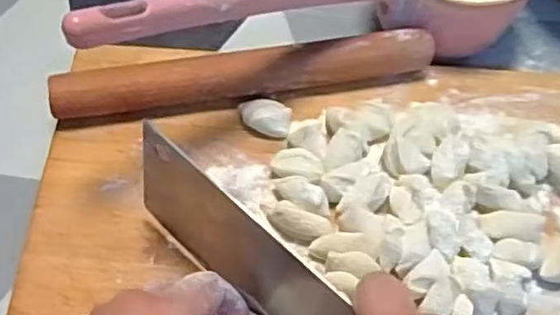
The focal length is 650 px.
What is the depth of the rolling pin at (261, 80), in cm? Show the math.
Endpoints: (48, 102), (434, 51)
Physical span ~ 27.2 cm
Span in the image = sqrt((434 - 48)**2 + (102 - 51)**2) = 389 px
Distance = focal length * physical span / span in the image = 650 * 27.2 / 389 = 45.4 cm
